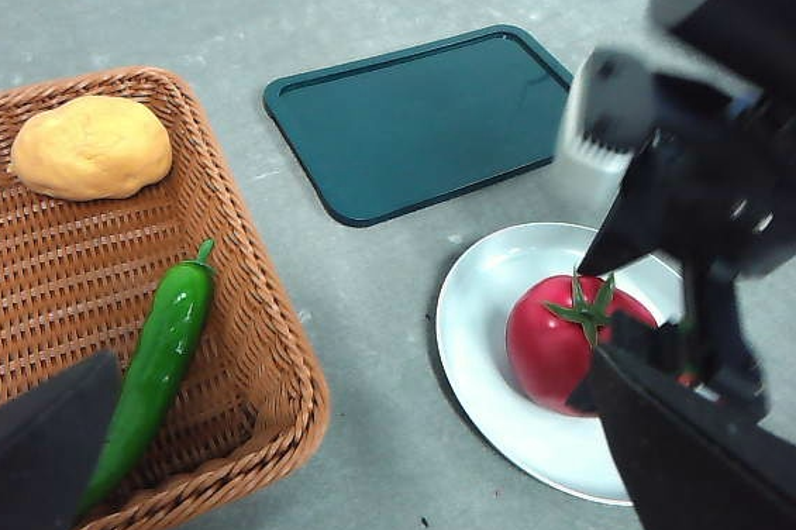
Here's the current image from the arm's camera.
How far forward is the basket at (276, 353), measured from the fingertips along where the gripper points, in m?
Approximately 0.178 meters

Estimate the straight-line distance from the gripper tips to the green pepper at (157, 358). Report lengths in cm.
Approximately 24.4 centimeters

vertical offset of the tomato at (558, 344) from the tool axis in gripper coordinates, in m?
0.118 meters down

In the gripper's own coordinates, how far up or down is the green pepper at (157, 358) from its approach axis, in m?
0.120 meters down

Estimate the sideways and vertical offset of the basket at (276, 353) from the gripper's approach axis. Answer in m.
0.042 meters left; 0.113 meters down

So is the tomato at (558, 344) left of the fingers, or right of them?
Right

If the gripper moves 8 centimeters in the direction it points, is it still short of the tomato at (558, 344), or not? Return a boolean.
True

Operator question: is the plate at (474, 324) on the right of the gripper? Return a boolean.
True

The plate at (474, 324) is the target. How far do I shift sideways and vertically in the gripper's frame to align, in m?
0.074 meters right; 0.141 meters down

